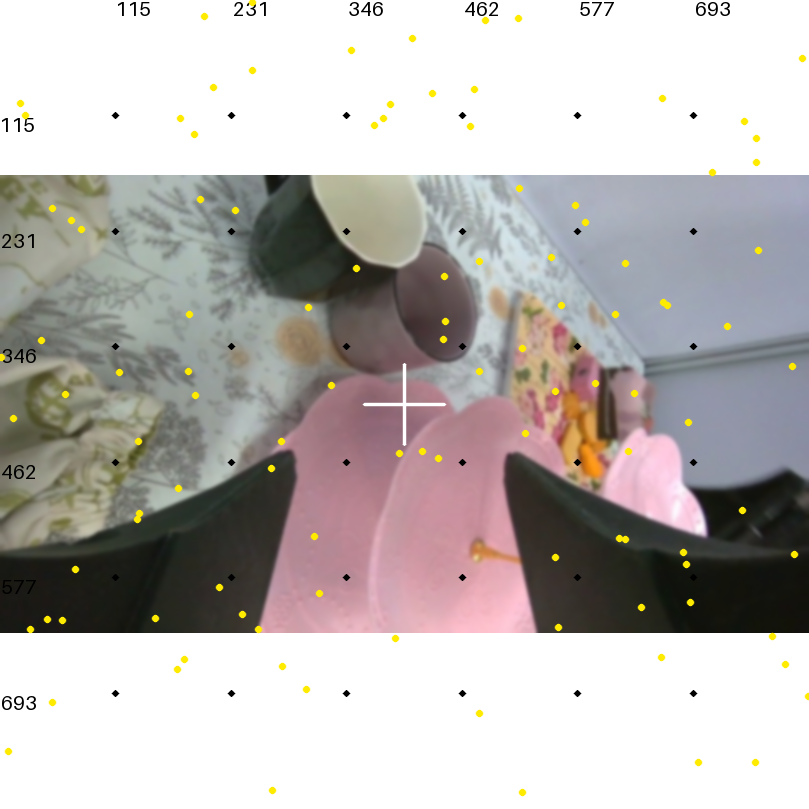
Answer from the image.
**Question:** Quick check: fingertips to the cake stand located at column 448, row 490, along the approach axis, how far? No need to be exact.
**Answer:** 0.04 metres.

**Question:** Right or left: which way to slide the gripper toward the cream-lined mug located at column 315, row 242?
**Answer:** Left.

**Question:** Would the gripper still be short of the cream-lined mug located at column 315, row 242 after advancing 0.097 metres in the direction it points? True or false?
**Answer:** True.

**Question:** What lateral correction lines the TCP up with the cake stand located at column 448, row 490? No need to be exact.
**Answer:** Right 0.03 metres.

